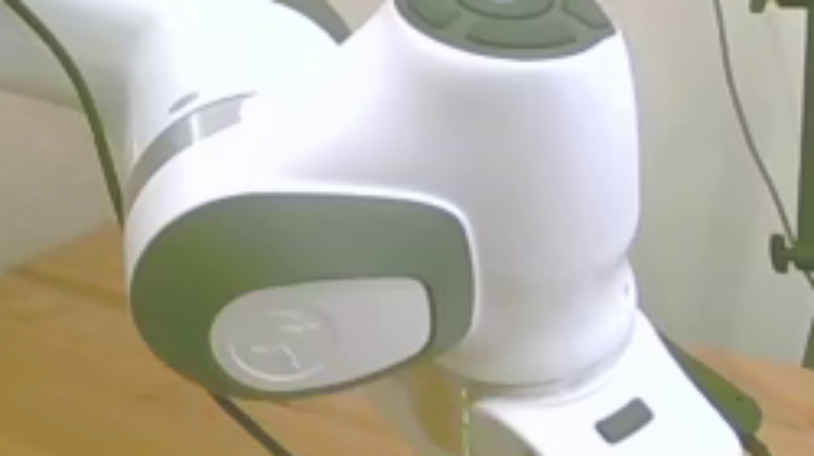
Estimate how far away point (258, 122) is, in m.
0.41
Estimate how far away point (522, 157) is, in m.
0.39
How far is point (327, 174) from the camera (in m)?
0.39
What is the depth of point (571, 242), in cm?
40.9
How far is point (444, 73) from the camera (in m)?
0.39
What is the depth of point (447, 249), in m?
0.39
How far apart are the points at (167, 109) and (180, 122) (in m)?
0.02
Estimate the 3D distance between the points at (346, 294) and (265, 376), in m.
0.04
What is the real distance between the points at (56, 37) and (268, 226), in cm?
13.3
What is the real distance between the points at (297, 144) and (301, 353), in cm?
6.6
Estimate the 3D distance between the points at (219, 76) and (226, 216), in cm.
7.0
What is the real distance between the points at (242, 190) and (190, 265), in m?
0.03
